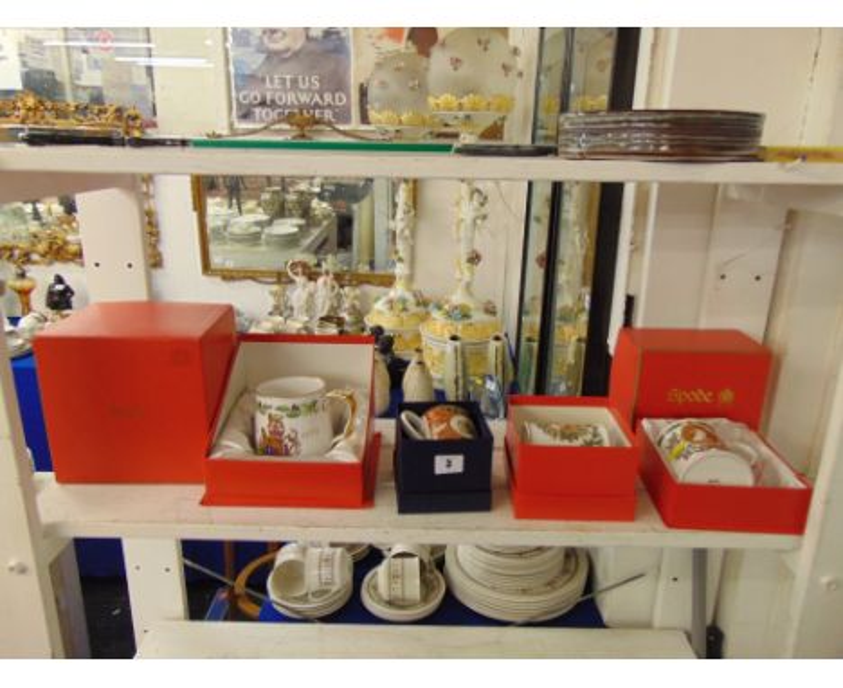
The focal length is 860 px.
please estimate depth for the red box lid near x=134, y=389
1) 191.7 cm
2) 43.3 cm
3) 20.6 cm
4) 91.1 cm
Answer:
4)
